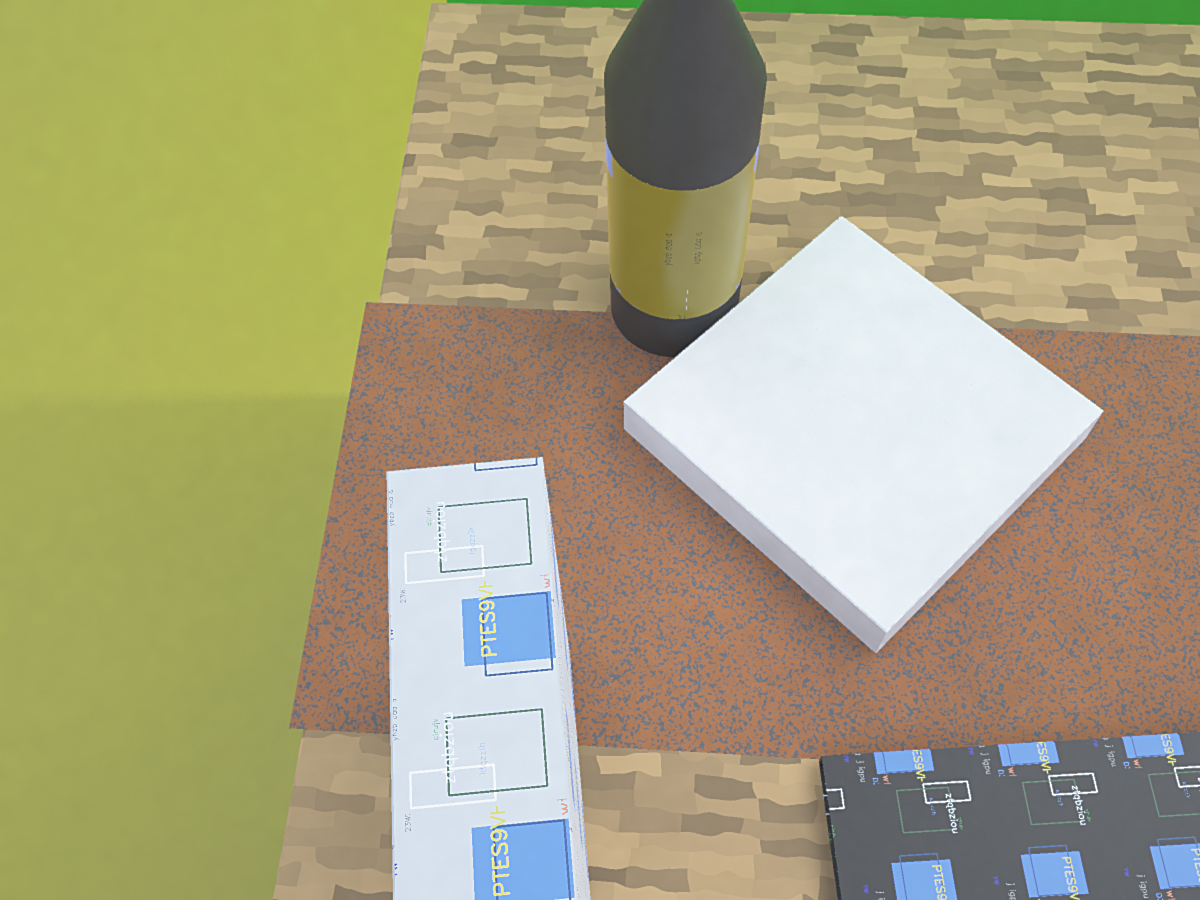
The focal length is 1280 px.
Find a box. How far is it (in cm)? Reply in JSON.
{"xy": [859, 427], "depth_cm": 68.2}
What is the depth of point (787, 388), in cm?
69.4
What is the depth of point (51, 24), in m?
1.87
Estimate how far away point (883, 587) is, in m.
0.64
